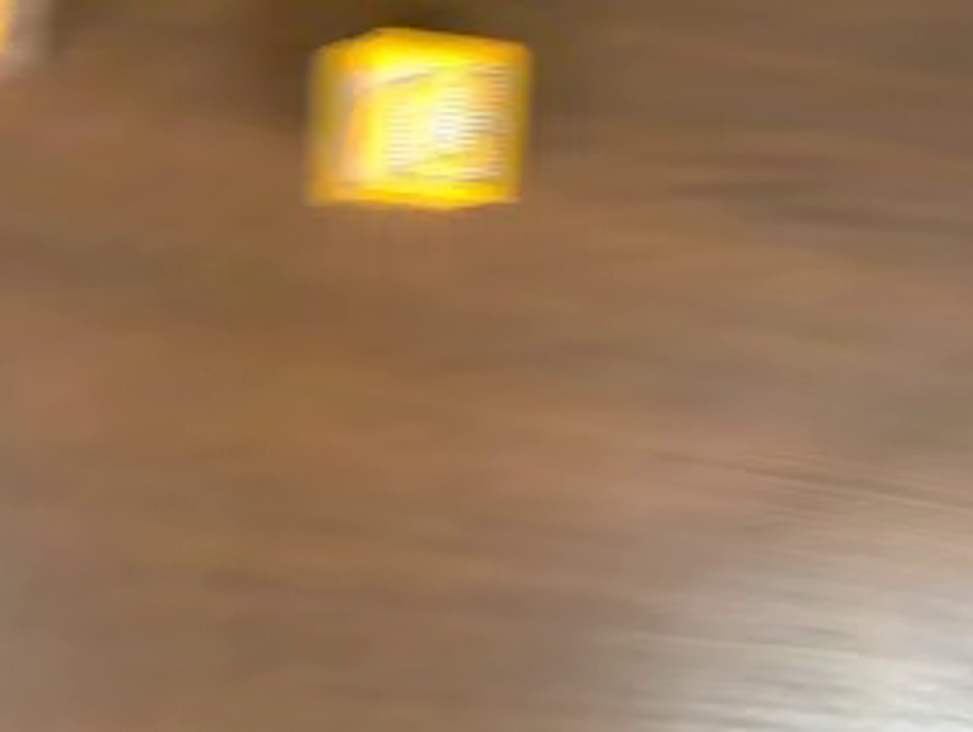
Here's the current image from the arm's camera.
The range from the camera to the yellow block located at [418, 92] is 22.7cm.
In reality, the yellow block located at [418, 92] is 3.3cm wide.
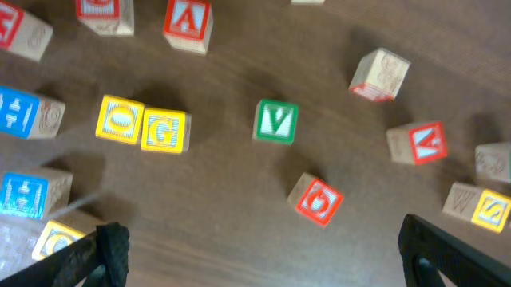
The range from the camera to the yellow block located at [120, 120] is 19.6cm.
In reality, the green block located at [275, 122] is 3.2cm wide.
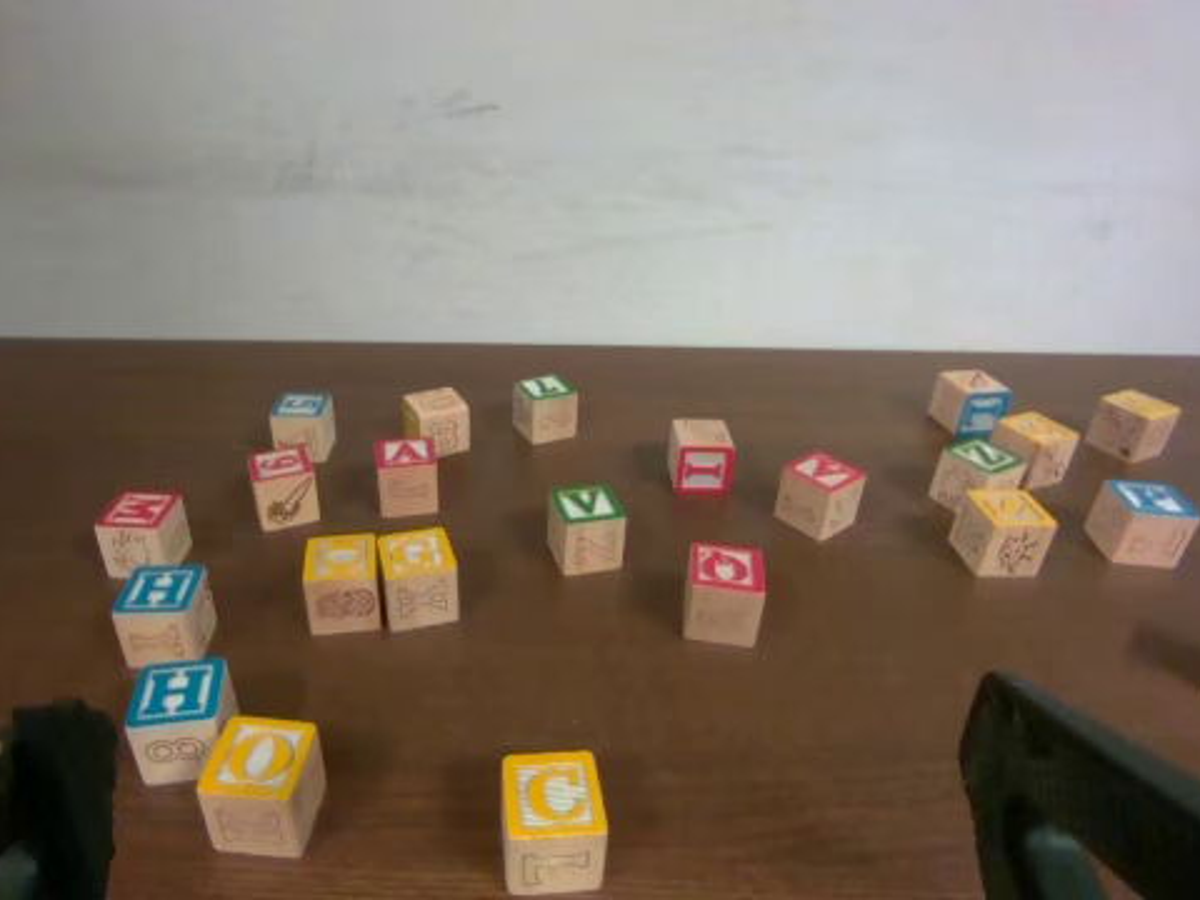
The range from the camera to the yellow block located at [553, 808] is 24.2cm.
